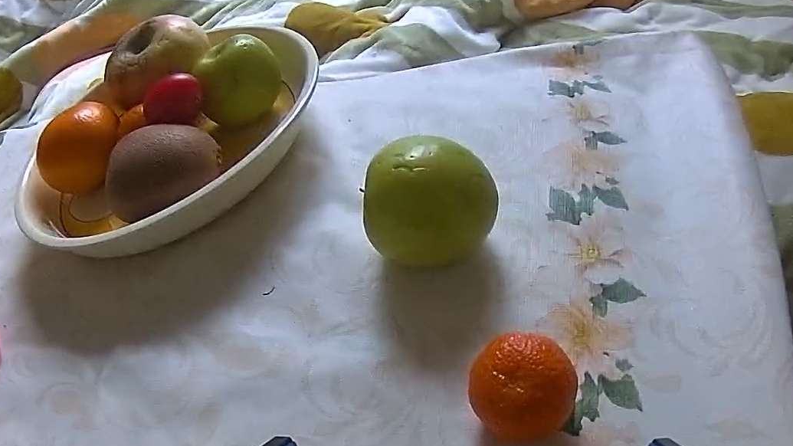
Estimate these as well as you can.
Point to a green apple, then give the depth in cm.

<430, 199>, 21 cm

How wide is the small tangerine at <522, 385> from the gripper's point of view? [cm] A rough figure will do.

4 cm

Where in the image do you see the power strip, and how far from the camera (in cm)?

Not in the image

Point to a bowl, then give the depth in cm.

<307, 83>, 27 cm

